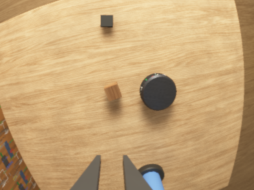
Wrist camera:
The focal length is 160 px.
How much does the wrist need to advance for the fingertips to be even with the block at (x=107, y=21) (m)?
Roughly 0.254 meters
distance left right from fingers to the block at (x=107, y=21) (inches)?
0.5 inches to the left
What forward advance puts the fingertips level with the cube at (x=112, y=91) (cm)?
Roughly 24.2 centimeters
